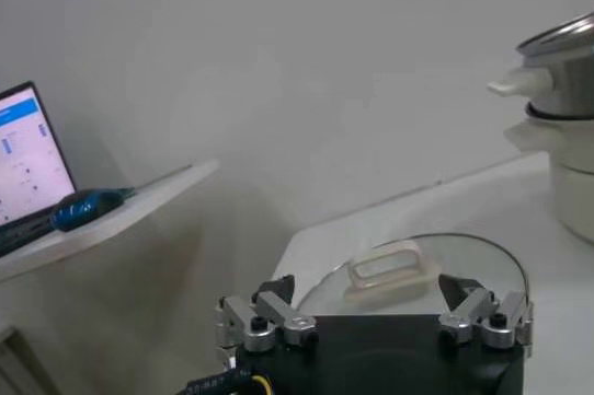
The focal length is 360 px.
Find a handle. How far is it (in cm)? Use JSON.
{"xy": [528, 82], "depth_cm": 34.7}
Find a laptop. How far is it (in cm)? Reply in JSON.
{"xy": [34, 183], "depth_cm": 70.1}
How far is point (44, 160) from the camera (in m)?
0.70
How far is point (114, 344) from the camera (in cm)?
94.4
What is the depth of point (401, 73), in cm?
67.0
